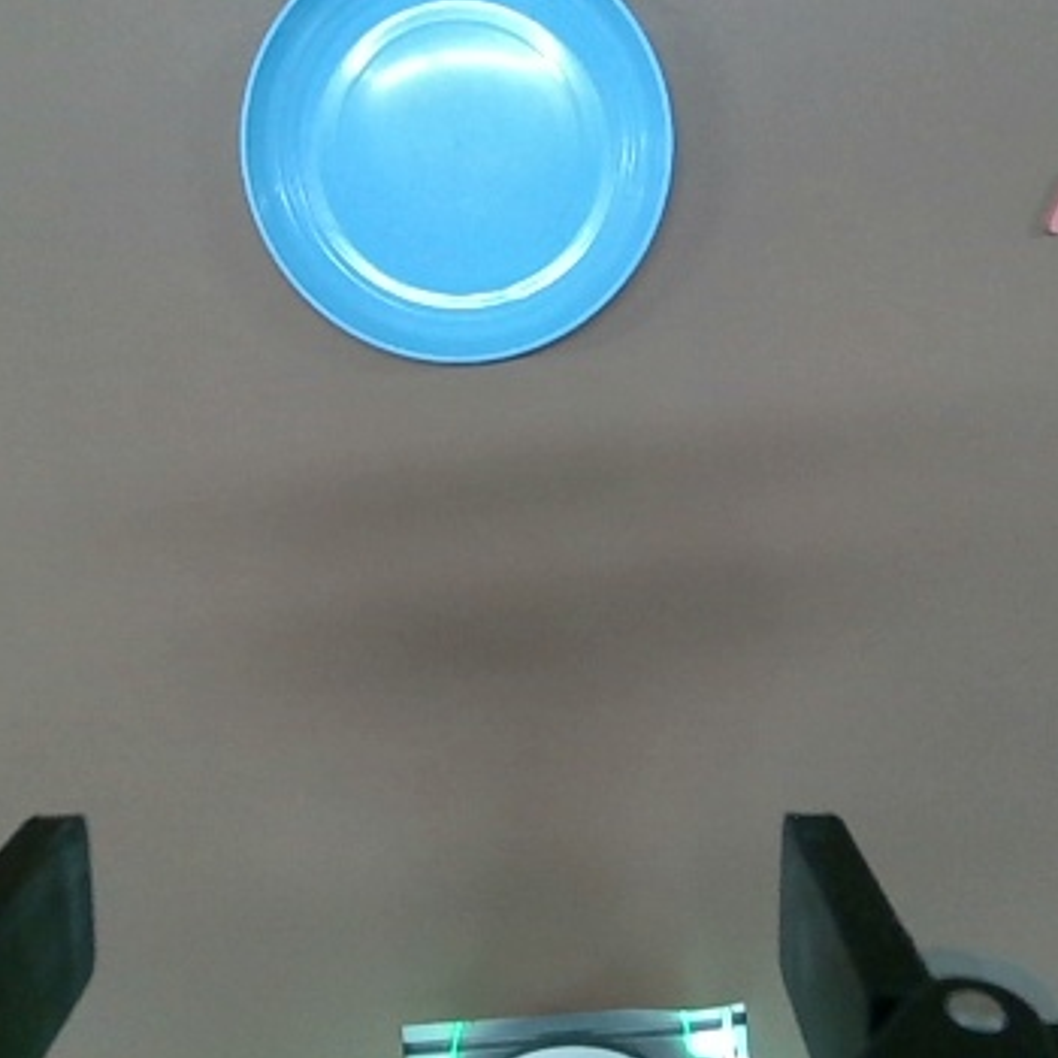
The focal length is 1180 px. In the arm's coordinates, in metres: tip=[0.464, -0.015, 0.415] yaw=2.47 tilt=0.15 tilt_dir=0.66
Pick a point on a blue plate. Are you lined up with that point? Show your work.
Blue plate: at (454, 104)
Going straight down, the gripper lands at: (523, 326)
Error right in the picture ≈ -0.031 m
Error up in the picture ≈ 0.103 m
Picture right, in the arm's axes = (cos(yaw), sin(yaw)) = (cos(2.47), sin(2.47)) = (-0.783, 0.622)
Picture up, in the arm's axes = (-sin(yaw), cos(yaw)) = (-0.622, -0.783)
Move = error right * picture right + error up * picture up = -0.031 * (-0.783, 0.622) + 0.103 * (-0.622, -0.783) = (-0.040, -0.100) m
Target = tip + move = (0.464, -0.015) + (-0.040, -0.100) = (0.424, -0.115) m
Length of the move = sqrt((-0.040)^2 + (-0.100)^2) = 0.108 m
Lined up (within 0.02 m)? 0.108 >= 0.02, so no
